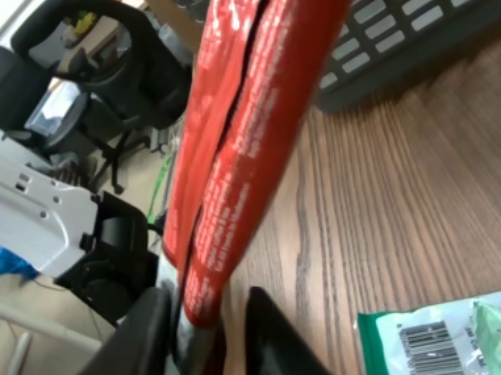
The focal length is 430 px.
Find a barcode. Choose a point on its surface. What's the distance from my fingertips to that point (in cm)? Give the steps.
Where the fingertips would meet: at (205, 307), depth ≈ 9.5 cm
Barcode: at (434, 359), depth ≈ 26.9 cm
Forward = object depth - fingertip depth = 26.9 - 9.5 = 17.4 cm
Right of the fingertips ≈ 14.6 cm
Down from the fingertips ≈ 9.8 cm
Straight-line distance = sqrt(forward^2 + right^2 + down^2) = sqrt(17.4^2 + 14.6^2 + 9.8^2) = 24.7 cm
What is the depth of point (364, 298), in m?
0.338
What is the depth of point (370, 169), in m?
0.405
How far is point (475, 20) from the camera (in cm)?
39.5
